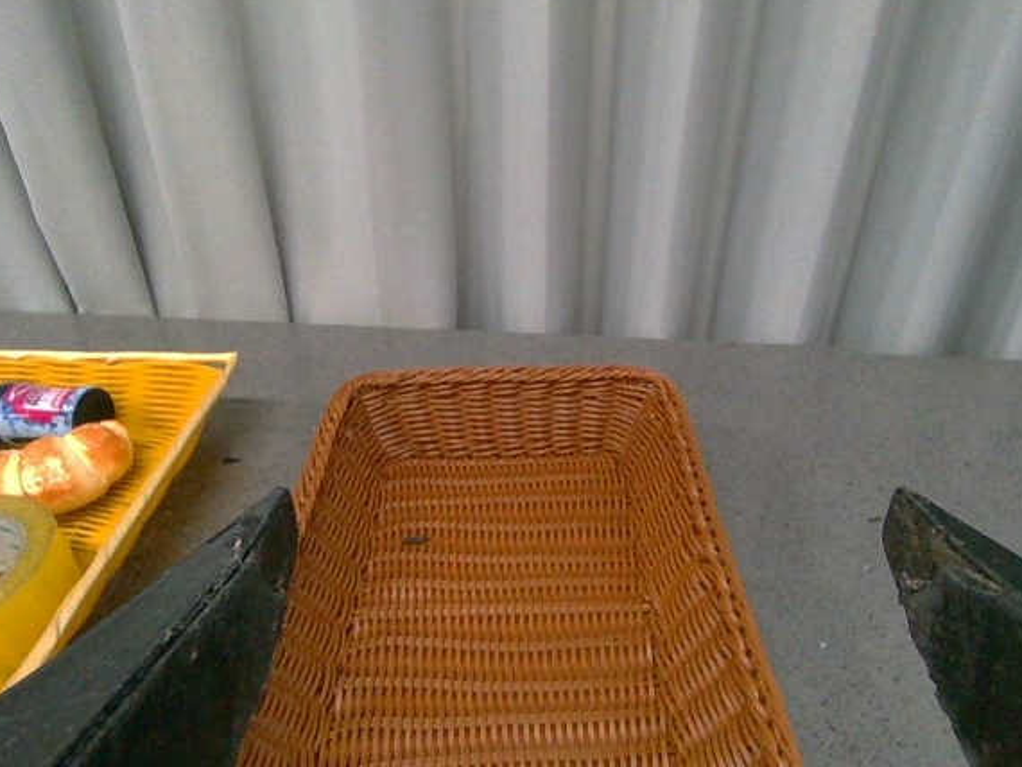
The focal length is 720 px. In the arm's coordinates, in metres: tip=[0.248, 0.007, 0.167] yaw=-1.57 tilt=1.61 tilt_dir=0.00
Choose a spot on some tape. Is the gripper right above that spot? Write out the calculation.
Tape: at (8, 534)
Where the gripper would land: below the picture
Error right in the picture ≈ -0.302 m
Error up in the picture ≈ 0.225 m
Picture right, in the arm's axes = (cos(yaw), sin(yaw)) = (cos(-1.57), sin(-1.57)) = (0.001, -1.000)
Picture up, in the arm's axes = (-sin(yaw), cos(yaw)) = (1.000, 0.001)
Move = error right * picture right + error up * picture up = -0.302 * (0.001, -1.000) + 0.225 * (1.000, 0.001) = (0.225, 0.302) m
Goal = tip + move = (0.248, 0.007) + (0.225, 0.302) = (0.473, 0.309) m
Distance to move = sqrt(0.225^2 + 0.302^2) = 0.377 m
Lined up (within 0.02 m)? 0.377 >= 0.02, so no
